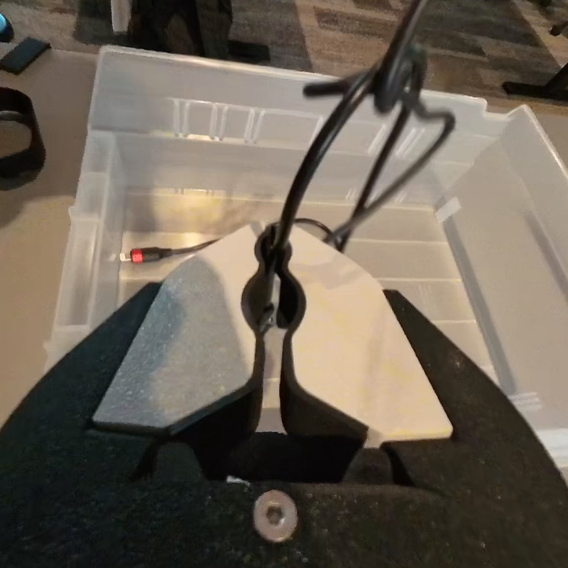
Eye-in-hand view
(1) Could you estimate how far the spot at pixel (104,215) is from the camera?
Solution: Approx. 20.7 centimeters.
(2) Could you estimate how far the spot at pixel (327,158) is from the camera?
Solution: Approx. 27.1 centimeters.
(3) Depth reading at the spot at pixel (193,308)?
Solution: Approx. 8.9 centimeters.
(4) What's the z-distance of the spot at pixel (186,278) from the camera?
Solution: Approx. 9.8 centimeters.
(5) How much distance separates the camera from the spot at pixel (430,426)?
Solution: Approx. 6.9 centimeters.
